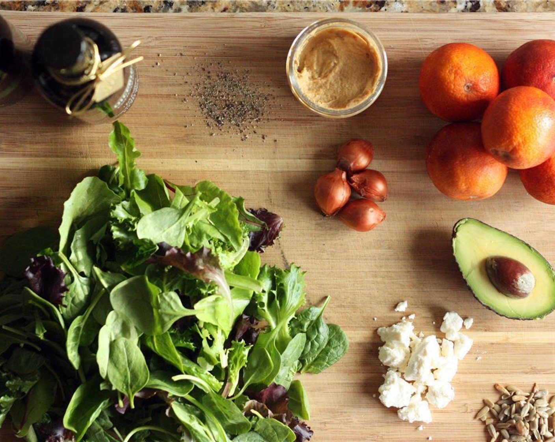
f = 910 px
Q: Depth check: is the spot at pixel (x=56, y=177) in front of the second dark bottle at (x=84, y=70) from the camera's point of view?
[A] Yes
[B] No
A: [B] No
Q: Estimate how far from the lens the twine bow on bottle at (x=99, y=77) is.
[A] 66.0 cm
[B] 95.9 cm
A: [A] 66.0 cm
Q: how far away is the glass jar of mustard at (x=336, y=67) from the camera in this shot
[A] 163.2 cm
[B] 74.6 cm
[C] 781.4 cm
[D] 357.2 cm
A: [B] 74.6 cm
Q: Checking: how far is the crumbled feta cheese at (x=421, y=366) from my camera right now?
[A] 47.2 cm
[B] 29.8 cm
[C] 118.2 cm
[D] 74.7 cm
A: [D] 74.7 cm
Q: How far does the red-orange citrus fruit at (x=458, y=81) lie from the point of view of this shot?
[A] 38.1 cm
[B] 20.4 cm
[C] 71.4 cm
A: [C] 71.4 cm
Q: Depth reading at the spot at pixel (x=495, y=168)?
[A] 72.1 cm
[B] 261.8 cm
[C] 137.4 cm
[D] 499.0 cm
A: [A] 72.1 cm
